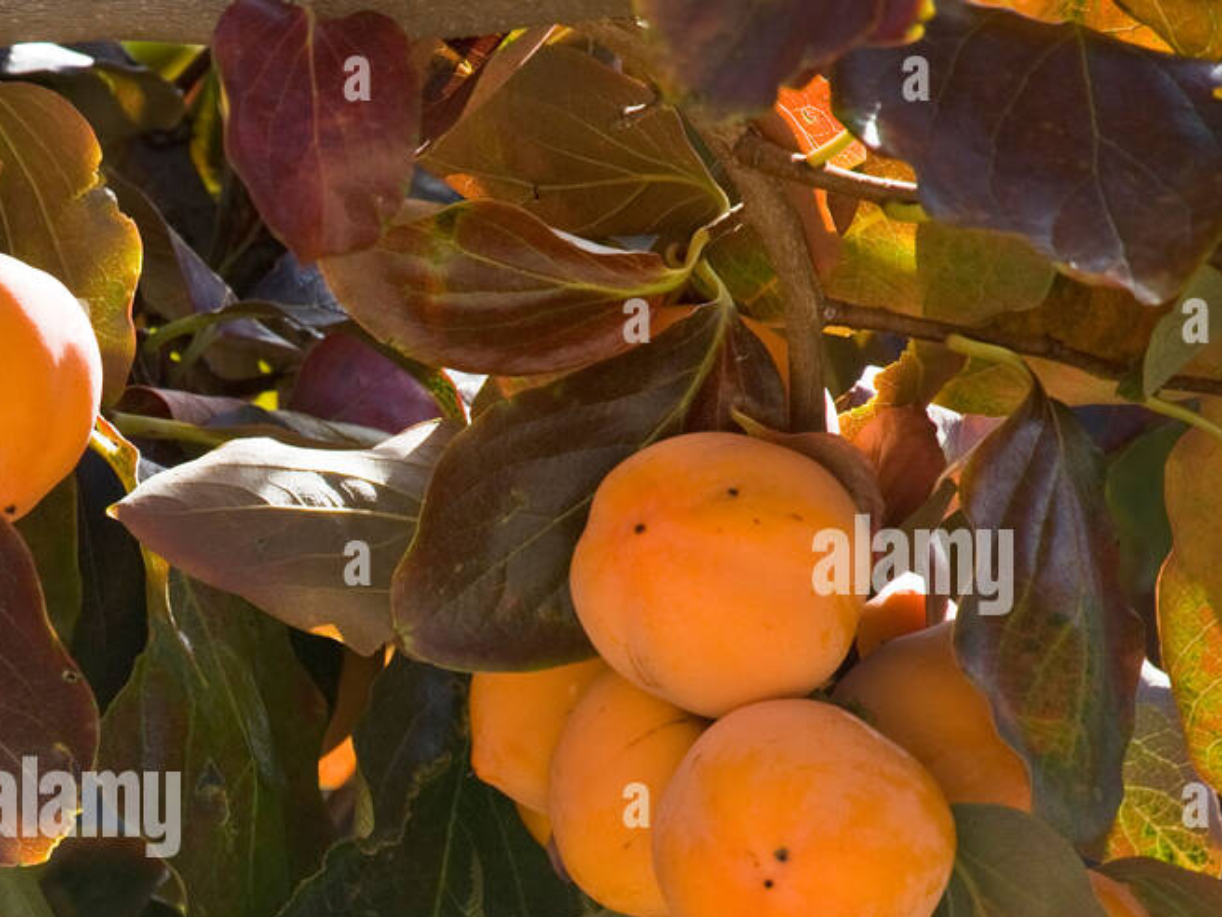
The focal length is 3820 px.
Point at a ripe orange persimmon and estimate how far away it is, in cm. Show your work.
Location: (803, 845)
Edges: (671, 780), (934, 908)
Size in the image = sqrt((934 - 671)^2 + (908 - 780)^2) = 292 px
Actual size ≈ 6.4 cm
Distance from the camera = focal length * actual size / size in the image = 3820 * 6.4 / 292 = 83.7 cm
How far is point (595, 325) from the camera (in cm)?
91.3
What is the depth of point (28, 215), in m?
0.98
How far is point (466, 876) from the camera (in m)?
1.03
